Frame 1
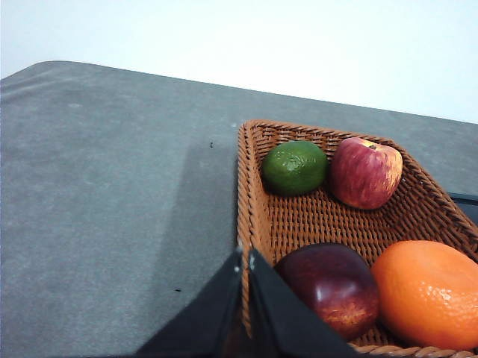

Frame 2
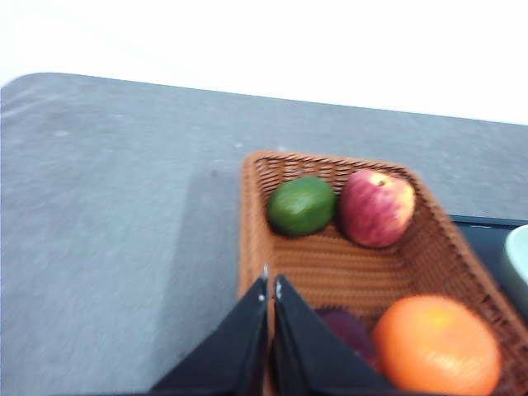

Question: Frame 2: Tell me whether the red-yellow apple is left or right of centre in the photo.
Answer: Right

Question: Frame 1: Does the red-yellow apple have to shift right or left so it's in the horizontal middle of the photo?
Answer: Left

